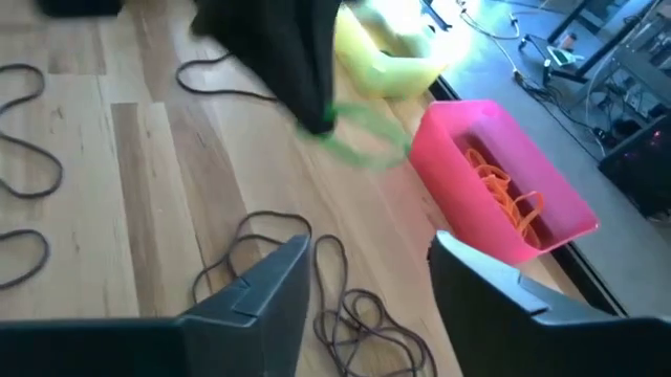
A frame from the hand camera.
The end effector points straight at the yellow basket at (394, 62) after shifting 5.1 centimeters right and 5.4 centimeters up.
Taken left-right from the claw, the pink basket at (464, 125) is located 14.3 centimeters right.
Looking down the gripper's axis, the fingertips are behind the pink basket at (464, 125) by 33.3 centimeters.
